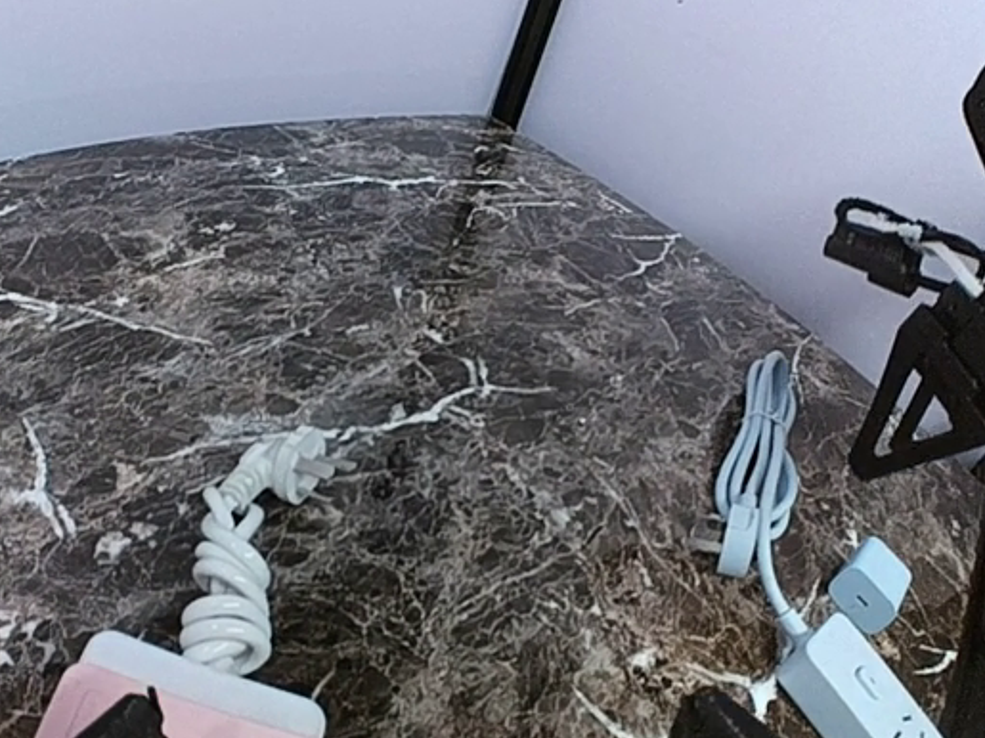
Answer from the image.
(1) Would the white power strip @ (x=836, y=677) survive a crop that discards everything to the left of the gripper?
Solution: Yes
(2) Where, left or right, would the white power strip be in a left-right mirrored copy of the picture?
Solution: Left
